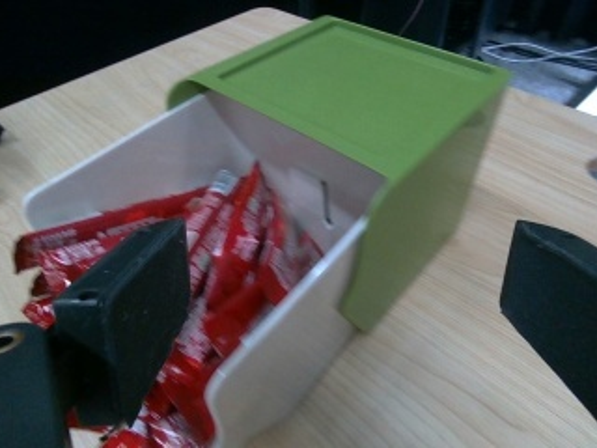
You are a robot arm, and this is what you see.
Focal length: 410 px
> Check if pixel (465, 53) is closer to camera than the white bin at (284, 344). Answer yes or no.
no
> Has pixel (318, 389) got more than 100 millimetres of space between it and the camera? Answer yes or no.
yes
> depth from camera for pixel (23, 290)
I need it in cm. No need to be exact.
roughly 29 centimetres
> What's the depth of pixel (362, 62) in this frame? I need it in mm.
roughly 243 millimetres
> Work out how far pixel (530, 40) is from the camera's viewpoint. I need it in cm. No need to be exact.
roughly 189 centimetres
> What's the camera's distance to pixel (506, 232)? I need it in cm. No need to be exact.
roughly 31 centimetres
